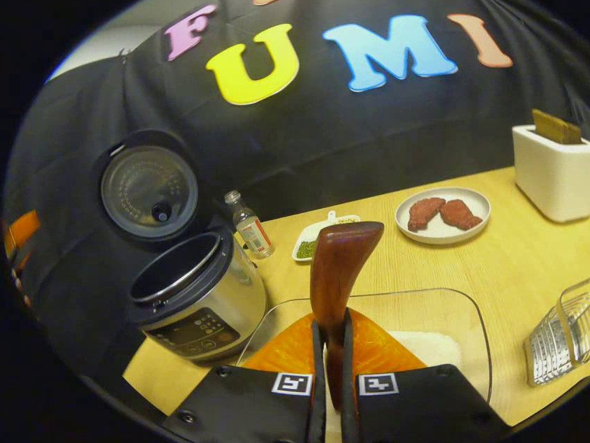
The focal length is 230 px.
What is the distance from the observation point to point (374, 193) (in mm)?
714

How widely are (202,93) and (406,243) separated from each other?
87.1 centimetres

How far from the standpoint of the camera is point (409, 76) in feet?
1.581

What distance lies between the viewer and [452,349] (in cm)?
16.7

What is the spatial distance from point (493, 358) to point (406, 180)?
650 millimetres

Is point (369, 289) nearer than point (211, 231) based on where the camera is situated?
Yes

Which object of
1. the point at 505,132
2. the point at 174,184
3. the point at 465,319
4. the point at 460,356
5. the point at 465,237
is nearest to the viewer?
the point at 460,356

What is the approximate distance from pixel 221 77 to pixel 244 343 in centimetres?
86.9

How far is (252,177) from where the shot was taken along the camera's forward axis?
30.97 inches

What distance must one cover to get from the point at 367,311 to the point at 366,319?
0.208 meters

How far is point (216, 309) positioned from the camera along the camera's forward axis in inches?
9.49

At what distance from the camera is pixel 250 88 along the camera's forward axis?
620 millimetres

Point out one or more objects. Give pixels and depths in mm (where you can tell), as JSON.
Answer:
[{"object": "counter", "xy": [514, 256], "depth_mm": 221}, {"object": "rice cooker", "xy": [193, 297], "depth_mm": 227}, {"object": "clear rice tray", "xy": [480, 325]}, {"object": "wooden spoon", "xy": [336, 270], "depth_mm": 93}]

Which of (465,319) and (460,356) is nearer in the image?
(460,356)

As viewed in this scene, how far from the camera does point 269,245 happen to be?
1.898 feet

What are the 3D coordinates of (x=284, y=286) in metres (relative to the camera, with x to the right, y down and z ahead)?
(-0.025, 0.149, 0.437)

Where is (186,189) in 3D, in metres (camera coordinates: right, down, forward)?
(-0.212, -0.068, 0.390)

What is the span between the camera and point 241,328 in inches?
10.44
